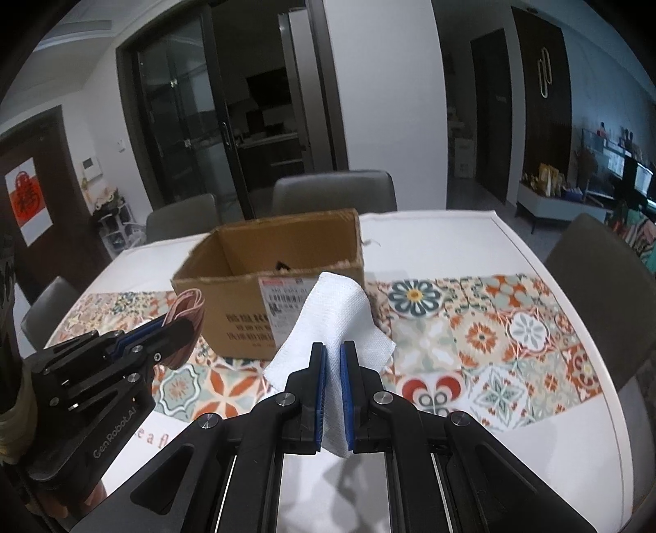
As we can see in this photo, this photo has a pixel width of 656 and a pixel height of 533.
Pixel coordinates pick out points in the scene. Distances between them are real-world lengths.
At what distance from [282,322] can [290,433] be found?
0.222m

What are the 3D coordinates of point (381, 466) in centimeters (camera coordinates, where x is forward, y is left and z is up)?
(21.1, -5.3, -19.4)

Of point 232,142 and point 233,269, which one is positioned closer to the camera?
point 233,269

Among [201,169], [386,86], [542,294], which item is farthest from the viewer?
[201,169]

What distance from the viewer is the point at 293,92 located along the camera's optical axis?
50.48 inches

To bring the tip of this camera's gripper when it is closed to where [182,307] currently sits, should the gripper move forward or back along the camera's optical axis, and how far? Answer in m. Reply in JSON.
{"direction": "forward", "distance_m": 0.022}

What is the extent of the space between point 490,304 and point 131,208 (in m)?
2.429

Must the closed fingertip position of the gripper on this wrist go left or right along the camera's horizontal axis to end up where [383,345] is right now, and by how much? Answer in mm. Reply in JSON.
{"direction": "right", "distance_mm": 27}

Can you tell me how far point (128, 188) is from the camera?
147.6 centimetres

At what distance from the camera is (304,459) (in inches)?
9.00

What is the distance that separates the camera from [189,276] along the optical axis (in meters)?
0.301

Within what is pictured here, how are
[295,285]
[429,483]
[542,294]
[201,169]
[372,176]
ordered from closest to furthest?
[429,483], [295,285], [542,294], [372,176], [201,169]

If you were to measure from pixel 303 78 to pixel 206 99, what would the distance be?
2.145 feet

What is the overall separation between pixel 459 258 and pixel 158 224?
0.998 meters

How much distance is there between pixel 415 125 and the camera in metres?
1.135

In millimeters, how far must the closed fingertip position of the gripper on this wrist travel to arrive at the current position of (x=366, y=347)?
17

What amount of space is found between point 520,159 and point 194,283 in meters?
2.757

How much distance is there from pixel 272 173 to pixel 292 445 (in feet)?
12.044

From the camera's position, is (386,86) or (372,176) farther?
(386,86)

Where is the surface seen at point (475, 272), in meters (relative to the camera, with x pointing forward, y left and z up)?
(0.428, -0.274, 0.020)

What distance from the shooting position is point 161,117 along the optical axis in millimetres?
1232

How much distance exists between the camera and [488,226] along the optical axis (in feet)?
1.822

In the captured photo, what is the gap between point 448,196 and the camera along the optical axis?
8.332 feet

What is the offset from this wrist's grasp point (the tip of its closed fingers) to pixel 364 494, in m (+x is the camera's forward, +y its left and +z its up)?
(0.060, -0.032, -0.179)

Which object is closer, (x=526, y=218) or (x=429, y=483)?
(x=429, y=483)

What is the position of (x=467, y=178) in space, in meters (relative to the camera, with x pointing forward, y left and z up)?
(3.025, -1.936, 1.486)

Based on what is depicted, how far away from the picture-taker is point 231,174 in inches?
61.48
